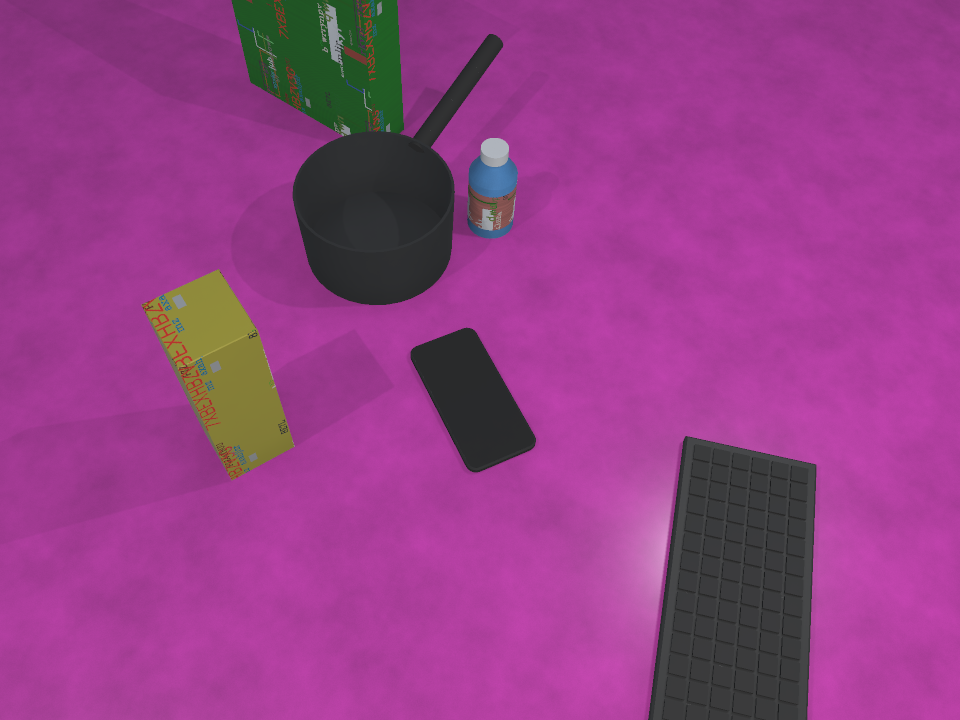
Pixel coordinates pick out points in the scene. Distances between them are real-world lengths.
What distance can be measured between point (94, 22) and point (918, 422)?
1.138 metres

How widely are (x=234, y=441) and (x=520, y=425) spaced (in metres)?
0.277

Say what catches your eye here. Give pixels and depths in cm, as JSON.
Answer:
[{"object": "bottle", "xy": [492, 190], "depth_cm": 97.3}, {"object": "phone", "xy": [472, 400], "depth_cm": 91.9}]

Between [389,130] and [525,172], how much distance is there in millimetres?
174

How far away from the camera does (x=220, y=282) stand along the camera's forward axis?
73.9 centimetres

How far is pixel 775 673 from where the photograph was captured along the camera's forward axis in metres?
0.777

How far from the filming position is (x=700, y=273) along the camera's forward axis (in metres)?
1.025

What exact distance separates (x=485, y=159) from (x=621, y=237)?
0.648 ft

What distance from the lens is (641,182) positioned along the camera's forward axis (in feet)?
3.594

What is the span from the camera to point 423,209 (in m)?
1.056

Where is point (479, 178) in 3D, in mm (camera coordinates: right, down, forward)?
(-1, -195, 971)

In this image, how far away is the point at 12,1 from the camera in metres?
1.233

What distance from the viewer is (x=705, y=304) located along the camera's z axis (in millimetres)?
1002

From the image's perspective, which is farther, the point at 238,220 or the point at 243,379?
the point at 238,220

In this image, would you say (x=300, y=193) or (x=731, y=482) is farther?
(x=300, y=193)

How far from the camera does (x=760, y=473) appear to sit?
2.880 feet

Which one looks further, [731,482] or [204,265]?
[204,265]

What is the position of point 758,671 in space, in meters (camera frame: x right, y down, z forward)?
(0.240, 0.268, 0.777)
